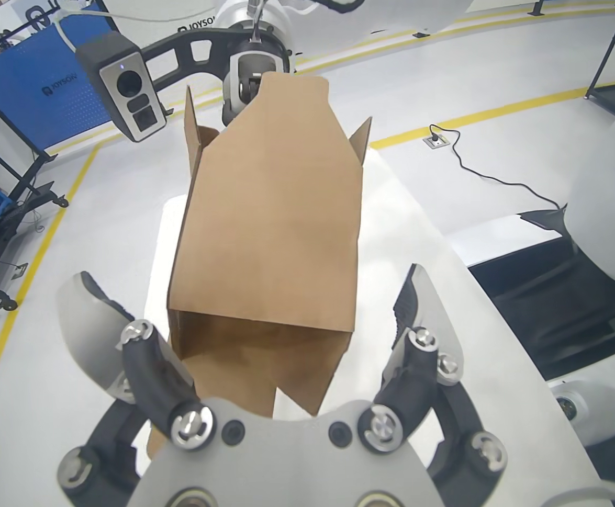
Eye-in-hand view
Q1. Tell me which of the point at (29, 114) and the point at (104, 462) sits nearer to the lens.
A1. The point at (104, 462) is closer to the camera.

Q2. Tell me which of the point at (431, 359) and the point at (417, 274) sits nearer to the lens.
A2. The point at (431, 359) is closer to the camera.

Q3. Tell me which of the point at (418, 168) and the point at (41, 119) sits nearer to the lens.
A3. The point at (418, 168) is closer to the camera.

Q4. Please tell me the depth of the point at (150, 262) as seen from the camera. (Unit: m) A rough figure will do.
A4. Somewhere near 1.4 m.

